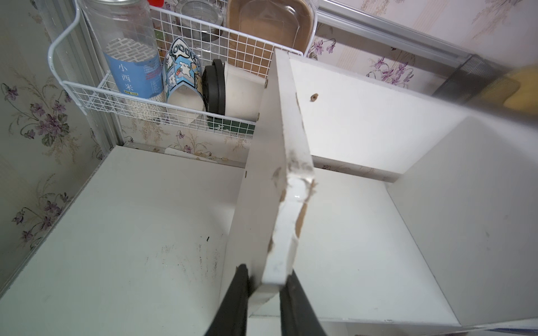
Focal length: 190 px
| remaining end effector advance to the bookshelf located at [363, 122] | 0.11 m |
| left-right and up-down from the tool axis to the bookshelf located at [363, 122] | 0.09 m to the right and 0.04 m up |
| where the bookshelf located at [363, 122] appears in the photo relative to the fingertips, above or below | above |
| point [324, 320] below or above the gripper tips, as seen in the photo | below |
